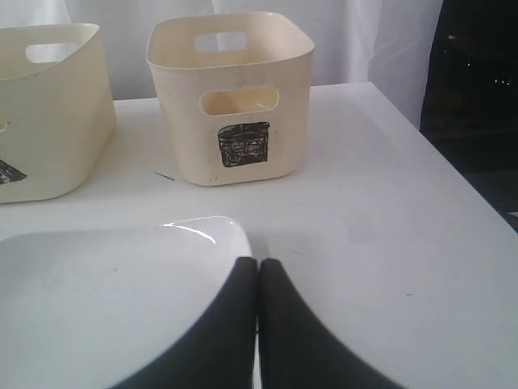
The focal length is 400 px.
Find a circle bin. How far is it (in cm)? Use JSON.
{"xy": [235, 104], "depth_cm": 61.2}
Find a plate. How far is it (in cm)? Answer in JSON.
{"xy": [95, 301], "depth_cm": 33.1}
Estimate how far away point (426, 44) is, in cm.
76.3
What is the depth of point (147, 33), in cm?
71.4
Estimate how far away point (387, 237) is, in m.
0.373
